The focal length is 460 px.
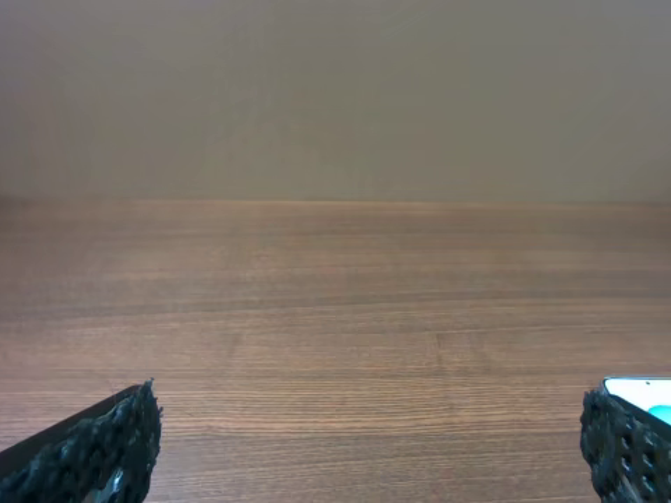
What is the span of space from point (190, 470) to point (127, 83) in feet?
1.506

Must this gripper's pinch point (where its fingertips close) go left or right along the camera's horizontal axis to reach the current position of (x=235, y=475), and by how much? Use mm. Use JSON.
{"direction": "left", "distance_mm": 67}

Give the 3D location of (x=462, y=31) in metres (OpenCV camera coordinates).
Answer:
(0.147, -0.256, 0.512)

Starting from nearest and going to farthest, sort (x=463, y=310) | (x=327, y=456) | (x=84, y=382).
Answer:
(x=327, y=456)
(x=84, y=382)
(x=463, y=310)

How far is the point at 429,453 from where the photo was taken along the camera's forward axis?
27.8cm

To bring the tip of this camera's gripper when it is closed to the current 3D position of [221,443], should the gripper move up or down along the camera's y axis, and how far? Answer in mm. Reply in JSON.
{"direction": "down", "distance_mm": 87}

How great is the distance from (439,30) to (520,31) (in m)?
0.096

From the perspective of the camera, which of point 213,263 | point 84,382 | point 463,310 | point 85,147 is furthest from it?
point 85,147

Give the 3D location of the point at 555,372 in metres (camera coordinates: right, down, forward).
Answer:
(0.171, 0.094, 0.335)

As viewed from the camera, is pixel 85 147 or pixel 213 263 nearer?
pixel 213 263

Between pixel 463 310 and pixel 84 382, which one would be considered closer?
pixel 84 382

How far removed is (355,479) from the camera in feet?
0.872

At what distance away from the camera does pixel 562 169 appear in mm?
591

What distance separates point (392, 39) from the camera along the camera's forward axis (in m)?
0.521

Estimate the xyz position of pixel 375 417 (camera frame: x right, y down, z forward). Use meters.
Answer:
(0.028, 0.112, 0.305)

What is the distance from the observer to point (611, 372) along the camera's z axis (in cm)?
33.1

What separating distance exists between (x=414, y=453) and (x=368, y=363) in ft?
0.277

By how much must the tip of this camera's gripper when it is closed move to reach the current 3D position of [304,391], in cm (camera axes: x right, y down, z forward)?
(-3.1, 6.7, 23.3)

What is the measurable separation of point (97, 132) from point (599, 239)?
63.0 centimetres

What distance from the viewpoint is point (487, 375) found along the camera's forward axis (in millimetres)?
334

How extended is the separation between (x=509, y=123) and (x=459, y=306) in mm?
286

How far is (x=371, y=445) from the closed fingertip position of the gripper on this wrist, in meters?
0.212

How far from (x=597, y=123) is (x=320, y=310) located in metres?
0.443

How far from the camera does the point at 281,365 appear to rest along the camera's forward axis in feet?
1.154

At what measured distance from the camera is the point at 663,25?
1.631 ft

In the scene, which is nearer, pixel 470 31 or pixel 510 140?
pixel 470 31

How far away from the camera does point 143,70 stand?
1.804 feet
